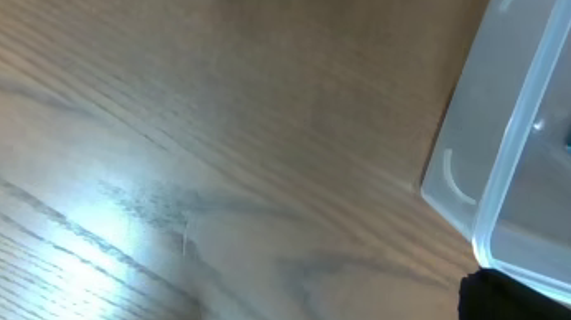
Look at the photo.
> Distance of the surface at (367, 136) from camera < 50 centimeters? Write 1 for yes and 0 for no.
1
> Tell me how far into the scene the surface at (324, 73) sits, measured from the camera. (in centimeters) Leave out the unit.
33.3
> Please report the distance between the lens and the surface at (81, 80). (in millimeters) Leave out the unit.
312
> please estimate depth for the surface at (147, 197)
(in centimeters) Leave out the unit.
33.2
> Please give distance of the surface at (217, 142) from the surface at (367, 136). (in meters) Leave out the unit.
0.093
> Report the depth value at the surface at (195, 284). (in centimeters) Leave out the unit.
34.7
